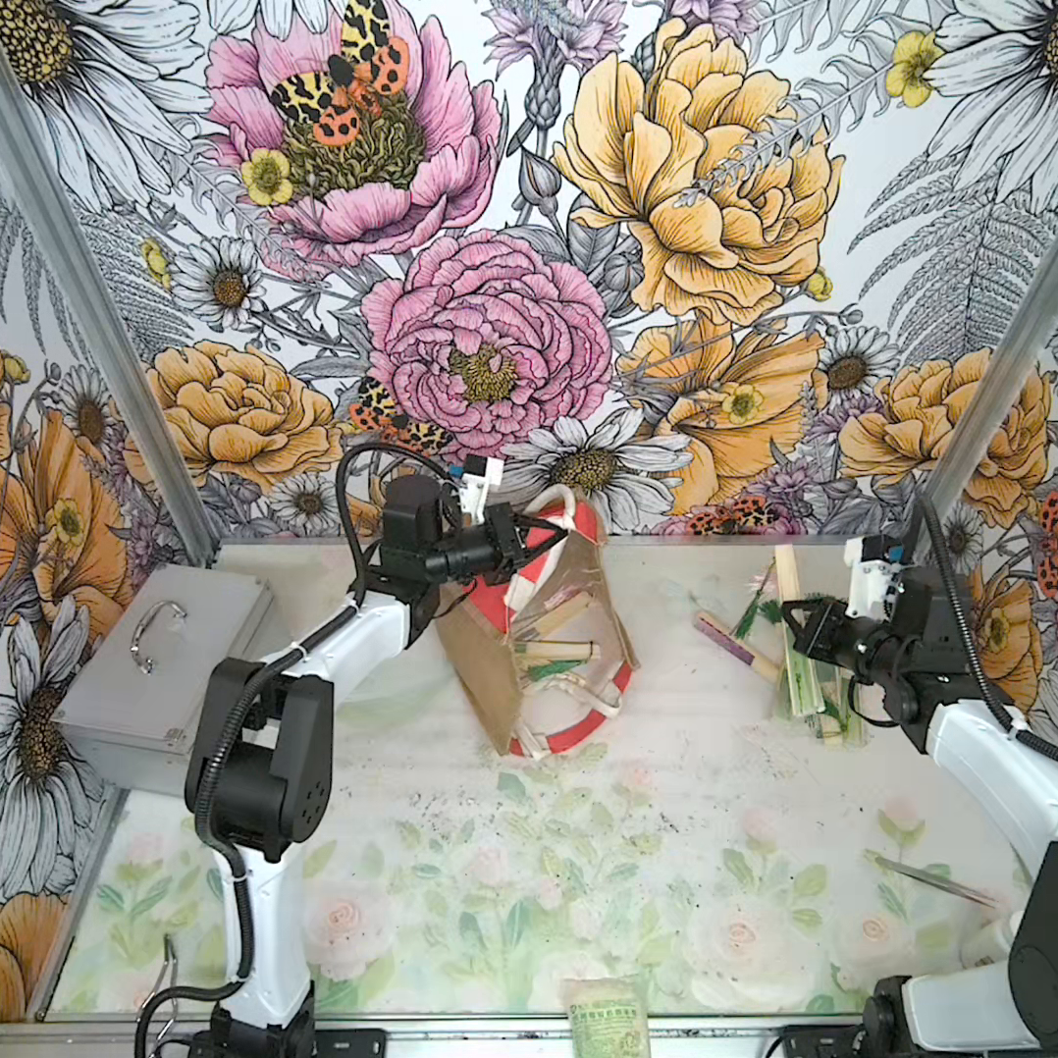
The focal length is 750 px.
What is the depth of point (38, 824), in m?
0.86
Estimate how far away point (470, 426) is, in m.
1.10
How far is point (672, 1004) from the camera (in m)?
0.80
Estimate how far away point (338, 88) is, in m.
0.79
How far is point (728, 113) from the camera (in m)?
0.81
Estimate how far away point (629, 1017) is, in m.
0.76
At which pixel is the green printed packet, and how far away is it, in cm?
(610, 1015), 76.3 cm
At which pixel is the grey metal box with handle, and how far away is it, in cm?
(131, 712), 85.9 cm
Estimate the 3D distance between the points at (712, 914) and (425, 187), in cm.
90.3
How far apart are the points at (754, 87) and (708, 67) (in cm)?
5.4
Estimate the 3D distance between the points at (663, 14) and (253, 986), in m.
0.99
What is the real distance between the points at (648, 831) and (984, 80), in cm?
90.7
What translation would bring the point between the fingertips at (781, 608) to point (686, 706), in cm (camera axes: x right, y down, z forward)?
-8.0, 13.7, 16.0
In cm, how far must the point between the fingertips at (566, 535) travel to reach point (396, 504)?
22.6
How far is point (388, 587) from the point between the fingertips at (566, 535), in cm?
23.8
